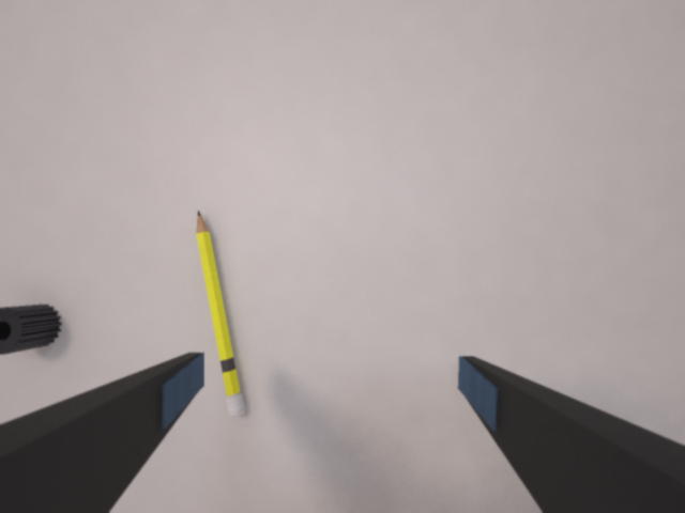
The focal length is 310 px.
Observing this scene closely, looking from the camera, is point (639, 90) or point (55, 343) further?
point (55, 343)

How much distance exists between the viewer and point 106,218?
175mm

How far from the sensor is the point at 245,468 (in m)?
0.156

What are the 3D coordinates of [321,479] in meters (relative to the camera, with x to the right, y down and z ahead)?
(-0.010, 0.107, 0.151)

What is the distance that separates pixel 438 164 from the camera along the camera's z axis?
15.3 cm

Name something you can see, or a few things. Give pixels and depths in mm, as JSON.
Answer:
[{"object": "gear", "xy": [28, 327], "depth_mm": 158}, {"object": "pencil", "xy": [219, 320], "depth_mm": 156}]

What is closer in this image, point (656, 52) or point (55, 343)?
point (656, 52)

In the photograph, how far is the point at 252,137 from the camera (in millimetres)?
167

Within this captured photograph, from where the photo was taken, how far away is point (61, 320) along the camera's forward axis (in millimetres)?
175

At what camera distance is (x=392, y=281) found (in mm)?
153

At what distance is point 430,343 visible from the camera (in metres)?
0.148

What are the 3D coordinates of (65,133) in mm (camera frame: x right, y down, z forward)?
(-161, -72, 182)

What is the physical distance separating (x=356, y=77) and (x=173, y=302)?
0.152 metres

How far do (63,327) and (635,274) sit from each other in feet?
0.947

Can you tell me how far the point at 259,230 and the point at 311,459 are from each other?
0.381 ft

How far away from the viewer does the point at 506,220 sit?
14.7cm

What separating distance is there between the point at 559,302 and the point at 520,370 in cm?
3.5
